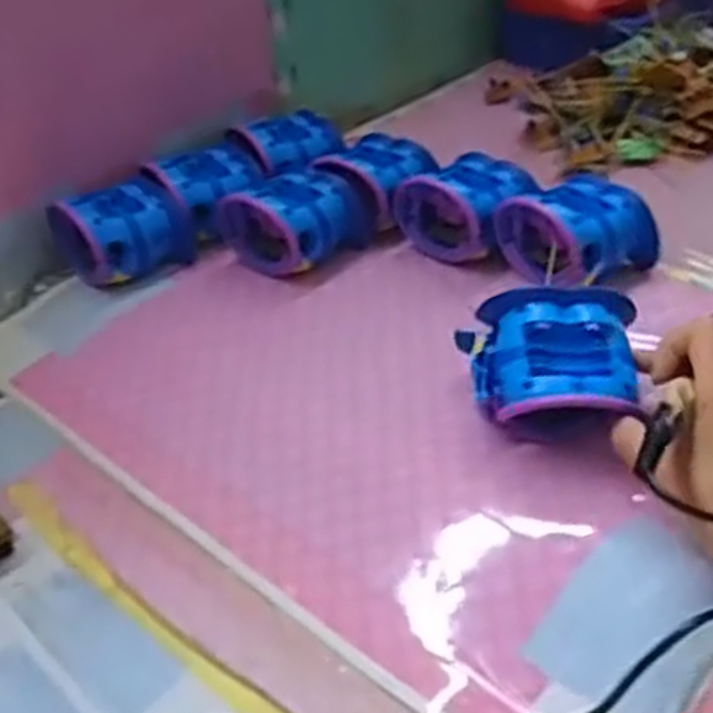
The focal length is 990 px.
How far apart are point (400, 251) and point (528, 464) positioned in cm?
27.8

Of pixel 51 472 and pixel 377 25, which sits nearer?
pixel 51 472

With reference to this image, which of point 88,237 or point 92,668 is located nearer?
point 92,668

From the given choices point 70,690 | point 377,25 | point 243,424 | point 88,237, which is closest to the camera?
point 70,690

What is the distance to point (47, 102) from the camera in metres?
0.828

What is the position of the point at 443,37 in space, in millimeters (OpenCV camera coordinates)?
(94, -347, 1064)

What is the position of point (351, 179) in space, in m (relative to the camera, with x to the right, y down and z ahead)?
(-0.004, -0.139, 0.774)

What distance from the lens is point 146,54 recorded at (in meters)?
0.846

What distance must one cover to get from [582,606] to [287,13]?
594 mm

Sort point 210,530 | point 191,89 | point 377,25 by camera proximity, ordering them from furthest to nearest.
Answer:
point 377,25
point 191,89
point 210,530

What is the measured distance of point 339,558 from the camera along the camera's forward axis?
0.552 metres

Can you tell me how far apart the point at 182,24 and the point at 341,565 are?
0.521m

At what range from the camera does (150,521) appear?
0.583 metres

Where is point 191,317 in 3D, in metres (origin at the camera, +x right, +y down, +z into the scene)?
(-0.125, -0.029, 0.744)

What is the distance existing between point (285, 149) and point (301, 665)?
473mm

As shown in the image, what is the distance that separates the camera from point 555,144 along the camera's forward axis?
91.9 cm

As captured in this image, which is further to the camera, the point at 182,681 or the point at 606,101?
the point at 606,101

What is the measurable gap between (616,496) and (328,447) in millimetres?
172

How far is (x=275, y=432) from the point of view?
629 millimetres

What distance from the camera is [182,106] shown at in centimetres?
86.9

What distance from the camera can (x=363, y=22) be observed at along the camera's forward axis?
3.167 feet

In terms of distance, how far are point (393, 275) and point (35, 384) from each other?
27.8 cm

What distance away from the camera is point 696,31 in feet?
3.275
